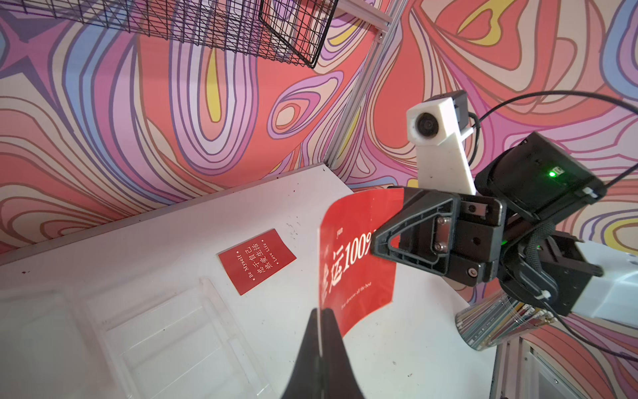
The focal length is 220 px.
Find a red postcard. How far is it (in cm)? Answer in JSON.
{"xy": [260, 256], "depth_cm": 49.8}
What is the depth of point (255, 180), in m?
0.688
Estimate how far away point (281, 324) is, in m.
0.421
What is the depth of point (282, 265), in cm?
50.4
